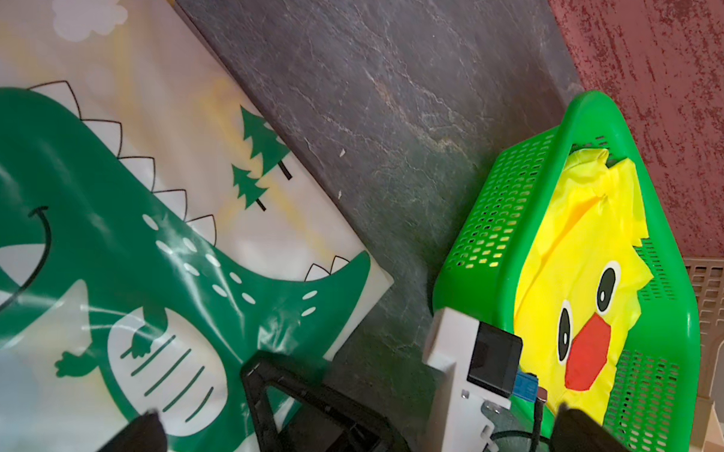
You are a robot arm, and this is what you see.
Operator: Is the camera closer to the spot at (274, 214) than to the spot at (89, 95)?
Robot: No.
Operator: I'd like the distance from the camera to the spot at (564, 200). Measure in meters.
Robot: 0.378 meters.
Operator: Judging from the image, how far is the spot at (587, 309) from the spot at (274, 214) in meters?
Robot: 0.373 meters.
Operator: What is the depth value of the spot at (633, 108) in meters?
Robot: 0.572 meters.
Operator: Is the camera more than 0.7 meters away from the spot at (587, 309)?
Robot: No.
Operator: Which lies at a shorter distance from the camera: the spot at (145, 108) or the spot at (495, 264)?
Robot: The spot at (145, 108).
Operator: What's the straight distance from the spot at (145, 108) over to the spot at (633, 108) in meters?
Robot: 0.633 meters.
